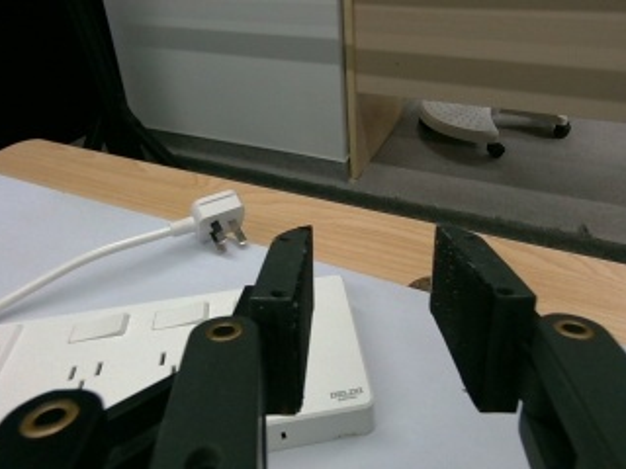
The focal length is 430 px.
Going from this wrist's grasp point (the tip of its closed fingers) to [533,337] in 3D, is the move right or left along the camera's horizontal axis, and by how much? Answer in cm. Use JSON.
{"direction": "right", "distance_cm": 2.2}

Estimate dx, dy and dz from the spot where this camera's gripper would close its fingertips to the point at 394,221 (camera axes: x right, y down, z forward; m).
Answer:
(0.055, -0.019, 0.251)

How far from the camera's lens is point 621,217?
125.5 cm

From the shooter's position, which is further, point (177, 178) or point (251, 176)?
point (251, 176)

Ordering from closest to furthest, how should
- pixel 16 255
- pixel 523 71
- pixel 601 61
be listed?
pixel 16 255 < pixel 601 61 < pixel 523 71

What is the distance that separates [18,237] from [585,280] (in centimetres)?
43.6

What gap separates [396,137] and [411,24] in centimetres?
67.0

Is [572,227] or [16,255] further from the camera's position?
[572,227]

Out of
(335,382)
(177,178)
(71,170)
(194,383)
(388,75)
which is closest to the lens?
(194,383)

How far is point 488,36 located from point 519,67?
11.6 centimetres

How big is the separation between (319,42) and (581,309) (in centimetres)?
118.2

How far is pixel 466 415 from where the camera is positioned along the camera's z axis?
202 millimetres

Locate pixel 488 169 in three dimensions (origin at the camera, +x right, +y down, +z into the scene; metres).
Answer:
(0.647, -0.242, 1.531)

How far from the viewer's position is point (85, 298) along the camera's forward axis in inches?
11.40

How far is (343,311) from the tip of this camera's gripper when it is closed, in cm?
12.3

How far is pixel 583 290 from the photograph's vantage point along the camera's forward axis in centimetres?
28.4

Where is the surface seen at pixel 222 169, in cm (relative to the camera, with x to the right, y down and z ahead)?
(-34.4, -25.0, 164.1)

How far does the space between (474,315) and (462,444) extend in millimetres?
144

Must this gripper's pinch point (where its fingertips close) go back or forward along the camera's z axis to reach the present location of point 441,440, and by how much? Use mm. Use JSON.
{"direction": "forward", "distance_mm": 82}

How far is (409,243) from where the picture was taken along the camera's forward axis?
0.34 m

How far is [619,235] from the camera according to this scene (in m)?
1.20

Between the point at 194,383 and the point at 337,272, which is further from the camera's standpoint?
the point at 337,272

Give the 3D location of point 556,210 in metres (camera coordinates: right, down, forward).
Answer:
(0.782, -0.079, 1.316)

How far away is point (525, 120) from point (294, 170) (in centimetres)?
103.9

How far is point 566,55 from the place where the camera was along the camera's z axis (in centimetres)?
101.1

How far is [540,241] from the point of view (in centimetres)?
121.1

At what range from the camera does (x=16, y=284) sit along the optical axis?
0.31 meters
